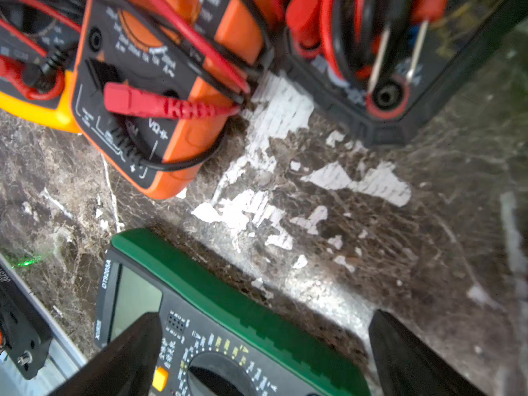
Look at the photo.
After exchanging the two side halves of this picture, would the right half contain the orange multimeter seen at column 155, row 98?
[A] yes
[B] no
[A]

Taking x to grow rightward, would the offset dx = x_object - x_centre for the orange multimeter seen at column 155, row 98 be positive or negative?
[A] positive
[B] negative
[B]

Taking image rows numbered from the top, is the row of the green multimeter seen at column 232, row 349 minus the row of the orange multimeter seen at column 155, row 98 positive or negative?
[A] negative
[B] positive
[B]

